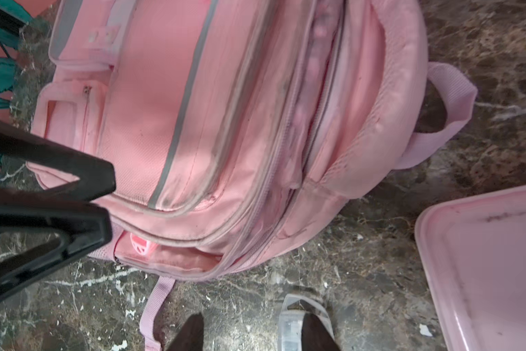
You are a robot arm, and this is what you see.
If the camera image were mistakenly flipped horizontally, would the pink strap seen at 458,92 appear to the right or left of the gripper?
Answer: Left
Does the left side of the frame lie nearer to the pink strap seen at 458,92 than the right side does?
Answer: No
